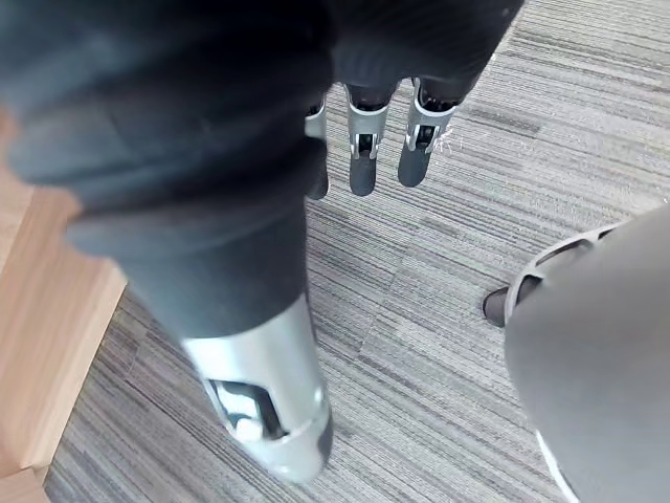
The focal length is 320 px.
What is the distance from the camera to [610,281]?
4.90 inches

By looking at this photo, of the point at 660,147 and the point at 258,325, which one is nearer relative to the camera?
the point at 258,325

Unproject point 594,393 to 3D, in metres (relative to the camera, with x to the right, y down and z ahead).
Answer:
(0.106, 0.052, 0.124)

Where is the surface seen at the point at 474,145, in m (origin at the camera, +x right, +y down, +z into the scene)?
(0.262, -0.205, 0.560)

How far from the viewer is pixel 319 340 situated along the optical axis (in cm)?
61.1

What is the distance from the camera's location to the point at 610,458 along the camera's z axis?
0.119 m

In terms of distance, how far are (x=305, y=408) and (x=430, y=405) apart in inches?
21.19

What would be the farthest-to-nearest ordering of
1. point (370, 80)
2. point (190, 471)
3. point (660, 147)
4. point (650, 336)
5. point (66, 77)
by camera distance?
point (190, 471) > point (660, 147) > point (650, 336) > point (370, 80) > point (66, 77)

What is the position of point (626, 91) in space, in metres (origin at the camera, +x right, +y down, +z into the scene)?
(0.476, -0.268, 0.494)

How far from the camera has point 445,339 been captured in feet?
1.763

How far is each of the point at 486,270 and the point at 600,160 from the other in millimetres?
240

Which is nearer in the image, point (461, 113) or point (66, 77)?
point (66, 77)

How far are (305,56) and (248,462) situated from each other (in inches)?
28.69

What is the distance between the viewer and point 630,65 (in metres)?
0.495

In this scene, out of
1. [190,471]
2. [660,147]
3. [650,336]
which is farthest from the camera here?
[190,471]

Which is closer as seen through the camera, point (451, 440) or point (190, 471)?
point (451, 440)

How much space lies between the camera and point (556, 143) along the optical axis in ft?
1.702

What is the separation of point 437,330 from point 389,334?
80 millimetres

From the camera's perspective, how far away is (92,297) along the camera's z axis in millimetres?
732

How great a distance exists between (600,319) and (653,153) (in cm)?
55.5

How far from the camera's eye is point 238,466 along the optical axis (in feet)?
2.066

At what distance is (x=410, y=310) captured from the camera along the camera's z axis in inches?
22.10

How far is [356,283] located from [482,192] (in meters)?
0.269
